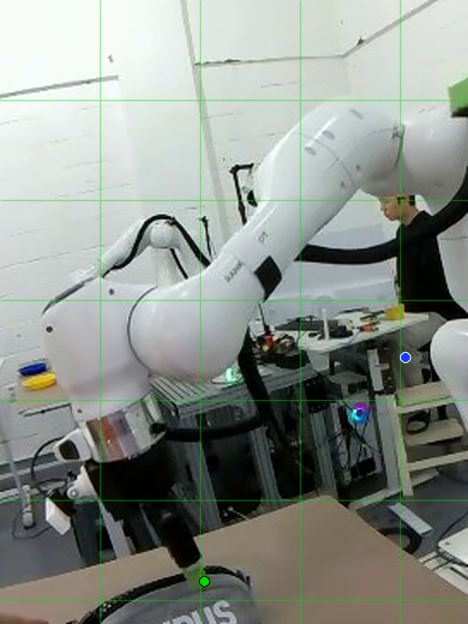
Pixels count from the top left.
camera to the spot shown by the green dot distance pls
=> 0.66 meters
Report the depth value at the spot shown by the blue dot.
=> 2.79 meters
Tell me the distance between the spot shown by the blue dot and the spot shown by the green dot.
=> 2.29 meters
